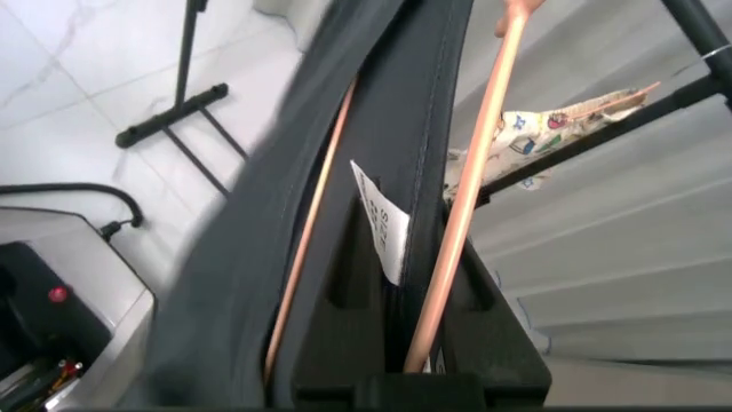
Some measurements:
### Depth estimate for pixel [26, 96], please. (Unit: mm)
Somewhere near 981 millimetres.

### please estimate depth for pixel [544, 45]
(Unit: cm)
It's roughly 96.2 centimetres from the lens.

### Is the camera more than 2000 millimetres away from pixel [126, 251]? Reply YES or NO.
NO

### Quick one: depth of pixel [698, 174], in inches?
The camera is 36.6 inches from pixel [698, 174].

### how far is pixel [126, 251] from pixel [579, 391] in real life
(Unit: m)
Just about 1.522 metres.

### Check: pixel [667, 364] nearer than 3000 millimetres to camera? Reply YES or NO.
YES

